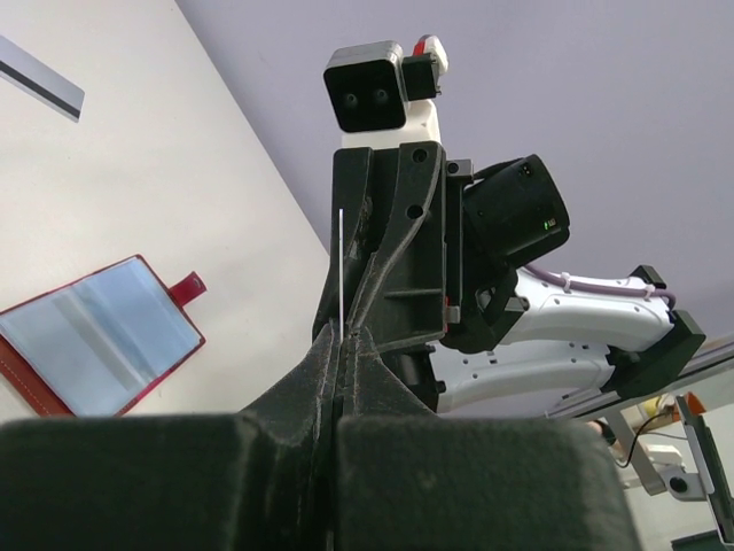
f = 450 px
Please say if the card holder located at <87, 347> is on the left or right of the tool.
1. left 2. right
1. left
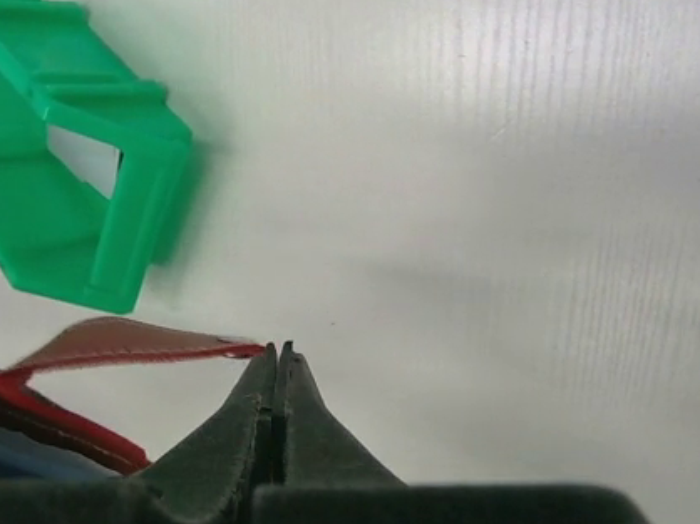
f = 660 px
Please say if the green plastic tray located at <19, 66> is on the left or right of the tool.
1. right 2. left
2. left
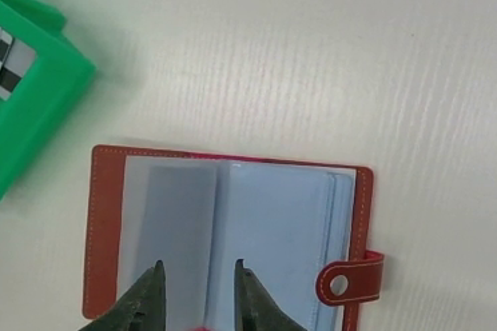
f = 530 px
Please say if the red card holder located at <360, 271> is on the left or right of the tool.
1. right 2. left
1. right
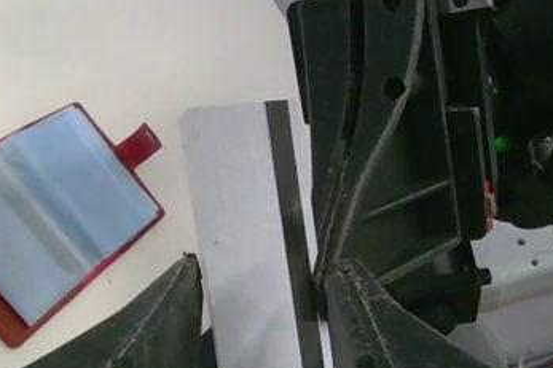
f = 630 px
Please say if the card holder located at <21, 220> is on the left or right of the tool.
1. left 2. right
1. left
